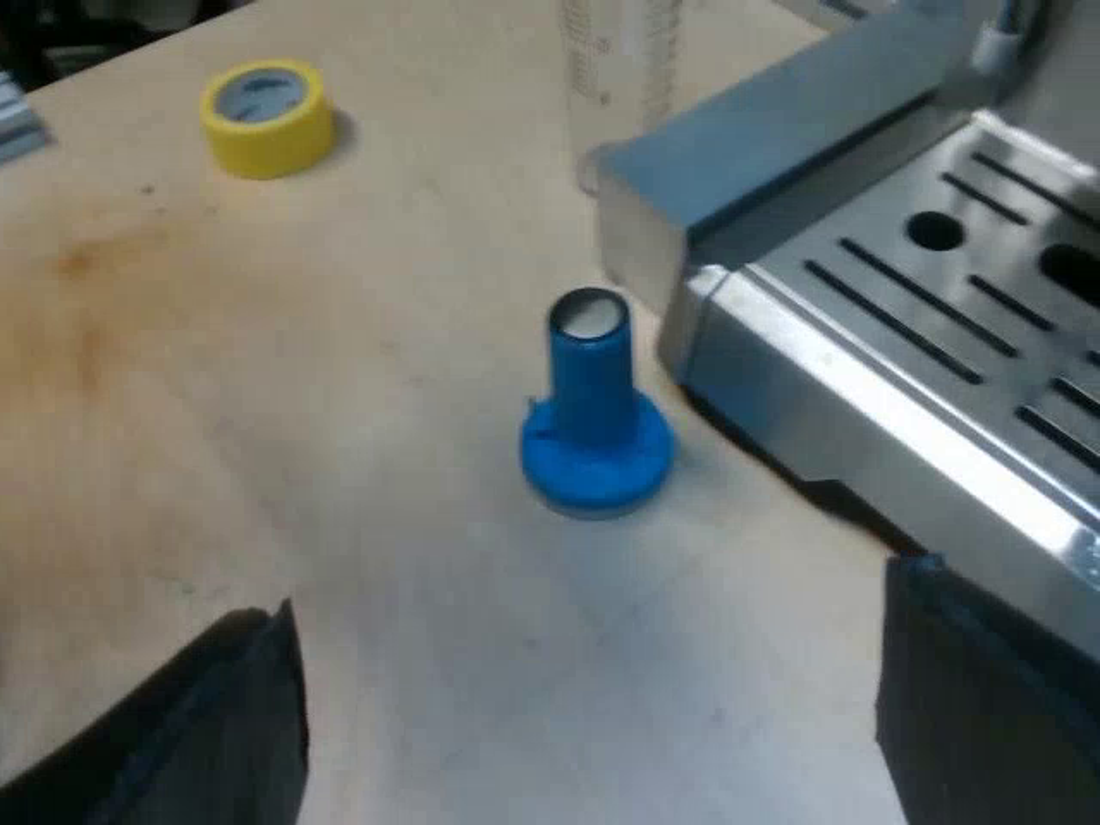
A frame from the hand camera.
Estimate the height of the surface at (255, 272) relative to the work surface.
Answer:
It's 0.000 meters up.
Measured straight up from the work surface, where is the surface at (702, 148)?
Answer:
Its height is 0.052 meters.
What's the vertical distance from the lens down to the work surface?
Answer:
It's 0.284 meters up.
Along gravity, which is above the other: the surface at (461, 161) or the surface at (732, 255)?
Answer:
The surface at (732, 255) is higher.
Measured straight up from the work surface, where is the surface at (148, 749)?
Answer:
Its height is 0.209 meters.
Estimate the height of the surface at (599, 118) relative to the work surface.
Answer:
It's 0.042 meters up.
